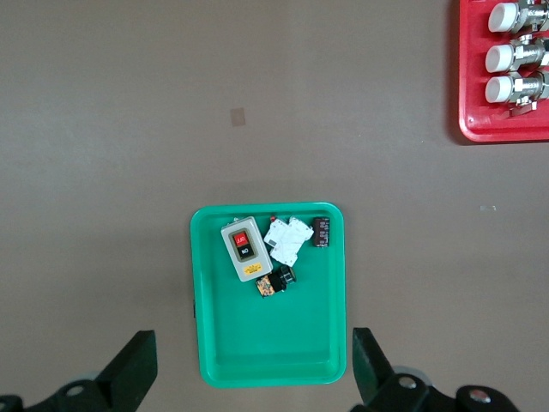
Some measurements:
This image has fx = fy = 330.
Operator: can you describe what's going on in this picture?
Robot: two trays sit on a plain greyish-brown surface, a green one near the middle and a red one cut off at the top right corner. the green one holds a few small parts bunched near its top, while the red one has metal fittings with white ends. dark gripper fingers poke in from the bottom corners.
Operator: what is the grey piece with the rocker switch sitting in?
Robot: the green tray
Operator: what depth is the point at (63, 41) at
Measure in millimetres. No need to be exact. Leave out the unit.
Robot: 559
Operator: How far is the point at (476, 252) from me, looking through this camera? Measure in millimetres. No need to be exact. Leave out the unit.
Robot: 607
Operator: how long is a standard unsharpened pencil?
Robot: it's about 19 cm long, or roughly 7.5 inches.
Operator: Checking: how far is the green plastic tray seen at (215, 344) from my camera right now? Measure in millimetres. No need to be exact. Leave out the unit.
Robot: 620
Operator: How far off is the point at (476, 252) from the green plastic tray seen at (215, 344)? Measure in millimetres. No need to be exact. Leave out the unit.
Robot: 512
